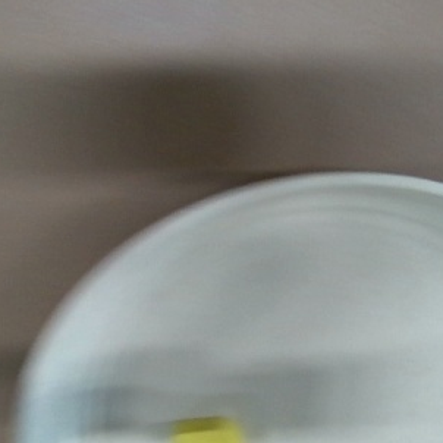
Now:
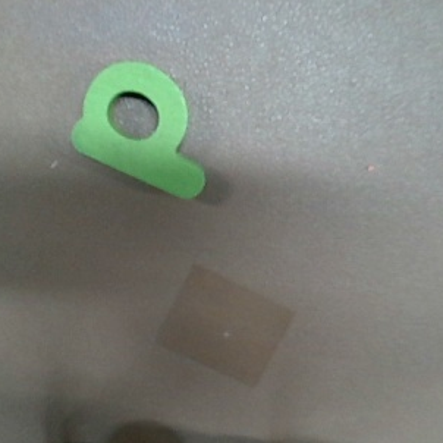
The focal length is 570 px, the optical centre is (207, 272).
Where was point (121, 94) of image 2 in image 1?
out of view
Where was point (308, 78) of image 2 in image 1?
out of view
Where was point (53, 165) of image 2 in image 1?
out of view
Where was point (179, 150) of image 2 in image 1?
out of view
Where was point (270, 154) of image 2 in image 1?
out of view
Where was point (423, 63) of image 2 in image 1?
out of view
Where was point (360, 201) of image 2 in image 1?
out of view
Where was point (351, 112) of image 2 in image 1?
out of view
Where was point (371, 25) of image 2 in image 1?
out of view
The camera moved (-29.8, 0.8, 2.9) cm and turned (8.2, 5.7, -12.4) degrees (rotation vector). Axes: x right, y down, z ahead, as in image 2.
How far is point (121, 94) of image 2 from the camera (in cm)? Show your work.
In image 1: out of view, so can't triangulate
Depth by eye: about 13.2 cm
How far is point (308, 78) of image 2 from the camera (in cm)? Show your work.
In image 1: out of view, so can't triangulate
Depth by eye: about 13.5 cm
